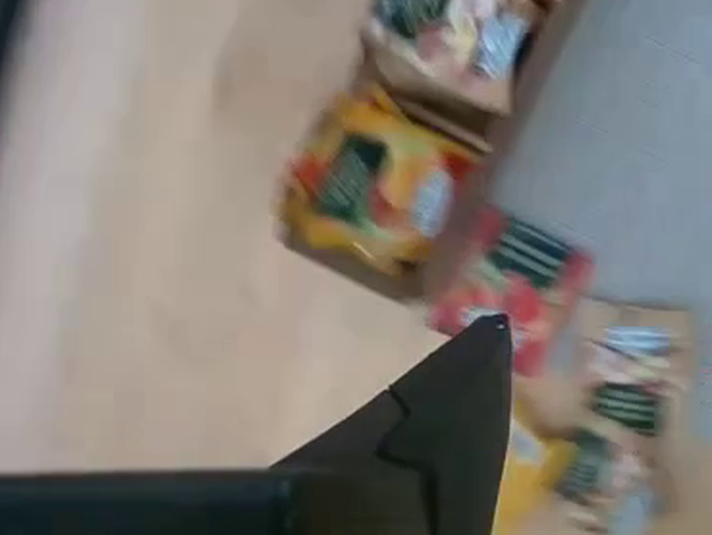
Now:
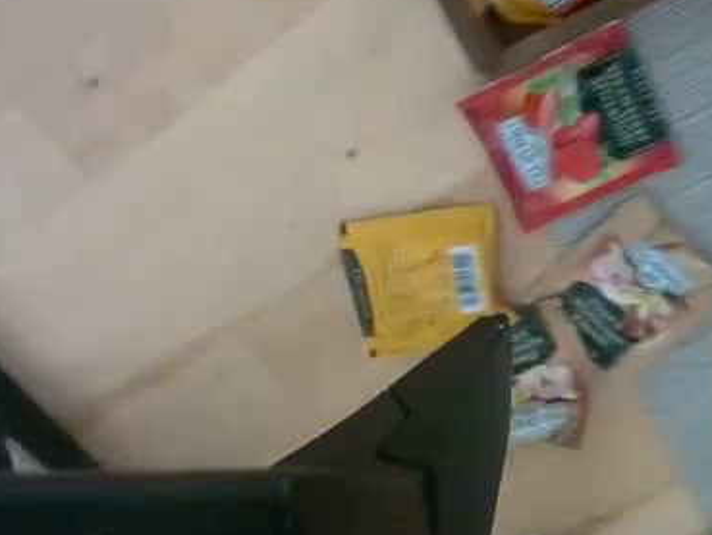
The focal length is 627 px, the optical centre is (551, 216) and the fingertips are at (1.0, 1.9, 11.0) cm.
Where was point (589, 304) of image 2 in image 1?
[608, 396]
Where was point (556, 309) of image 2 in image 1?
[589, 415]
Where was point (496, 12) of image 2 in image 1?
[399, 261]
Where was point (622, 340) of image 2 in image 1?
[649, 407]
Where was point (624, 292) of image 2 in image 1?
[626, 372]
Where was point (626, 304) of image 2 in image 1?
[633, 379]
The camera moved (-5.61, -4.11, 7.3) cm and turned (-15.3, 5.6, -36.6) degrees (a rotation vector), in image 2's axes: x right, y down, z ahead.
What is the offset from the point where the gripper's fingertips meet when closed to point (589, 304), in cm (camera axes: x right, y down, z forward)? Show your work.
In image 1: (608, 396)
Lens distortion: small
With the camera's turn undone = (608, 396) rotated by (15.3, -5.6, 36.6) degrees = (486, 215)
Shift in x = 486 - 589 = -103 px
Pixels from centre = 486 - 551 = -65 px
Depth = (focal length * move right - pixels from centre * move ahead) / shift = (627 * (-5.61) - (-65) * 7.3) / (-103) = (-3517.47 - (-474.5)) / (-103) = -3042.97 / (-103) = 29.5 cm
Right of the camera = (x - centre x) * depth / focal length = (589 - 551) * 29.5 / 627 = 1.8 cm
Down from the camera = (y - centre y) * depth / focal length = (304 - 216) * 29.5 / 627 = 4.1 cm
Offset = (right, down, depth) - fingertips = (1.8, 4.1, 29.5) - (1.0, 1.9, 11.0) = (0.8, 2.2, 18.5) cm
Is that point where the fingertips would close? no
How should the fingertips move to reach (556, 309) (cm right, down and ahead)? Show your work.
In image 1: (589, 415)
Lens distortion: small
With the camera's turn undone = (589, 415) rotated by (15.3, -5.6, 36.6) degrees = (460, 218)
Shift in x = 460 - 556 = -96 px
Pixels from centre = 460 - 551 = -91 px
Depth = (focal length * move right - pixels from centre * move ahead) / shift = (627 * (-5.61) - (-91) * 7.3) / (-96) = (-3517.47 - (-664.3)) / (-96) = -2853.17 / (-96) = 29.7 cm
Right of the camera = (x - centre x) * depth / focal length = (556 - 551) * 29.7 / 627 = 0.2 cm
Down from the camera = (y - centre y) * depth / focal length = (309 - 216) * 29.7 / 627 = 4.4 cm
Offset = (right, down, depth) - fingertips = (0.2, 4.4, 29.7) - (1.0, 1.9, 11.0) = (-0.8, 2.5, 18.7) cm
Is that point where the fingertips would close? no
